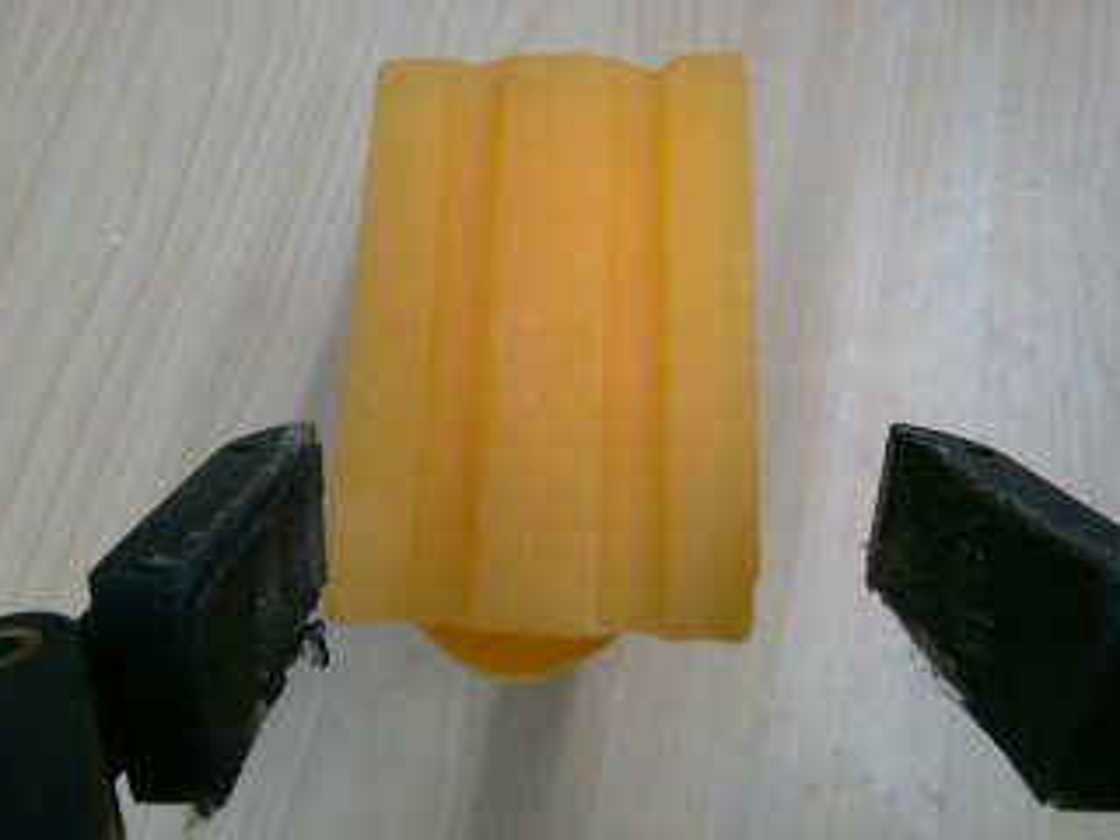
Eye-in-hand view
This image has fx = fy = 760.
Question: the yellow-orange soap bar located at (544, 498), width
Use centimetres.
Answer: ~6.8 centimetres

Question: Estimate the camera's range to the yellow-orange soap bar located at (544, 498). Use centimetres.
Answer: ~12.2 centimetres

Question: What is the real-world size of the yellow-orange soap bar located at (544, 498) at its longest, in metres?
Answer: ~0.104 metres

